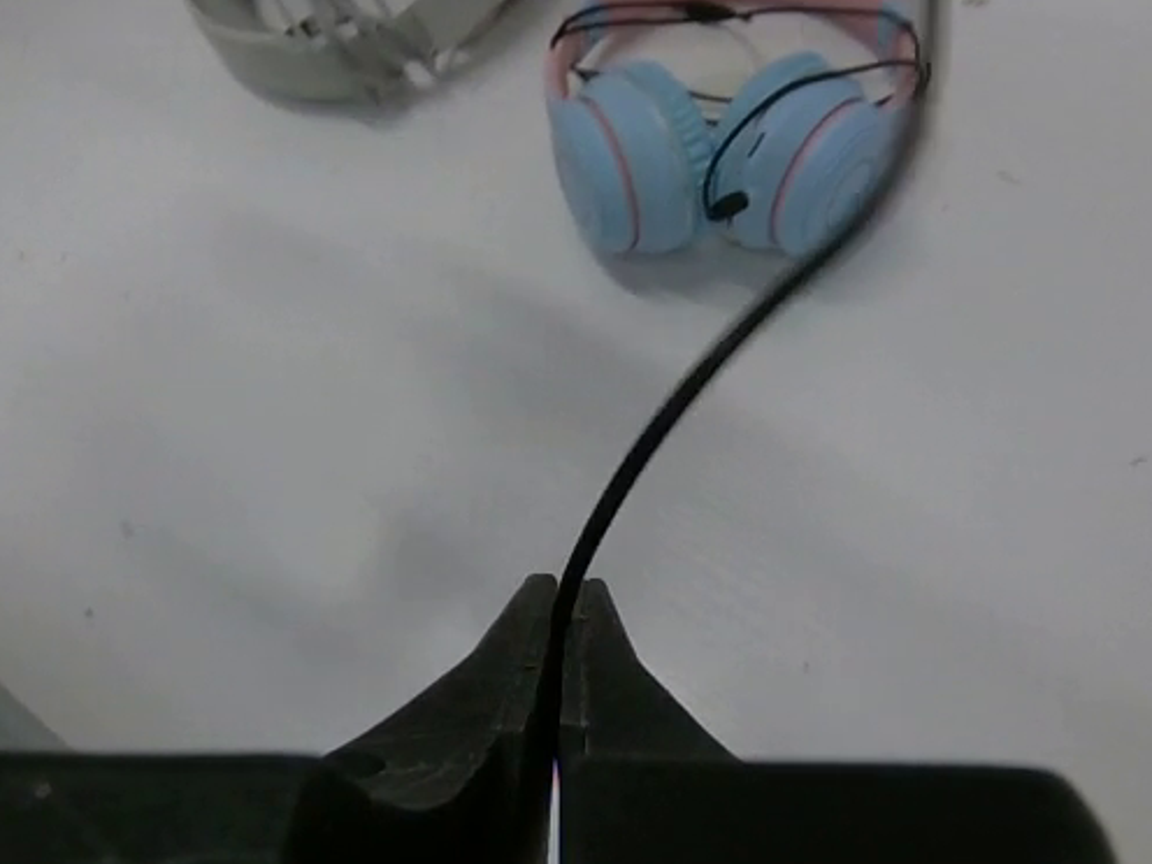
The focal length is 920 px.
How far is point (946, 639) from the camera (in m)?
0.346
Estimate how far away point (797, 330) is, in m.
0.408
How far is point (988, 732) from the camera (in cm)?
33.1
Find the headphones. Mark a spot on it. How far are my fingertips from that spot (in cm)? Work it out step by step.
Where the fingertips would meet: pixel (565, 600), depth ≈ 14.9 cm
Headphones: pixel (790, 163), depth ≈ 36.2 cm
Forward = object depth - fingertip depth = 36.2 - 14.9 = 21.3 cm
Right of the fingertips ≈ 8.1 cm
Down from the fingertips ≈ -14.6 cm
Total distance = sqrt(forward^2 + right^2 + down^2) = sqrt(21.3^2 + 8.1^2 + (-14.6)^2) = 27.1 cm
